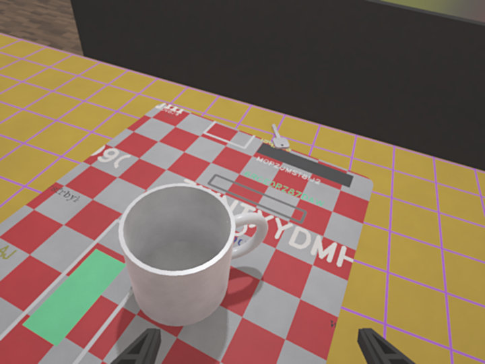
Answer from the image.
> Quick one: depth of point [172, 144]? [meters] Use a full sentence.
The camera's distance to point [172, 144] comes out to 0.440 m.
> From the camera, how far is the mug at pixel [182, 244]? [meters] Use a full sentence.
The estimated depth of the mug at pixel [182, 244] from the camera is 0.327 m.
> What's the depth to the key at pixel [279, 140]? [meters] Use a full sentence.
Looking through the camera, the key at pixel [279, 140] is about 0.463 m away.
> Give the 3D distance separating point [172, 144] and the mug at pixel [182, 244]. [meters] Use a full sentence.
A string stretched from point [172, 144] to the mug at pixel [182, 244] would measure 0.162 m.
